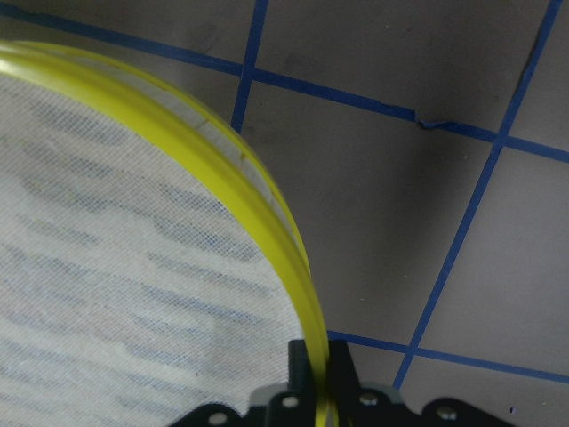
**Not the pixel distance, the real one: how far is the spot at pixel x=232, y=27 from the spot at pixel x=527, y=233? In inches, please.**
13.4 in

**Not the pixel distance, the real one: how far is the spot at pixel x=364, y=160 from the spot at pixel x=98, y=337? In inches, please.**
10.8 in

**Not the pixel distance, the real one: how far is the spot at pixel x=543, y=261 from the spot at pixel x=23, y=223? In inches, please.**
17.7 in

**I want to know how far the spot at pixel x=431, y=206 is from the camera. In inches, please.**
15.5 in

**Find the depth of the spot at pixel x=232, y=27. In inches, please.**
13.3 in

**What's the distance to the spot at pixel x=527, y=233 from the camera position? In inches, please.**
16.0 in

**Is the spot at pixel x=23, y=223 nearer than 2 in to the camera or not? Return a boolean.**
false

**Check if the spot at pixel x=98, y=337 is closer to camera than the spot at pixel x=543, y=261. Return a boolean.**
true

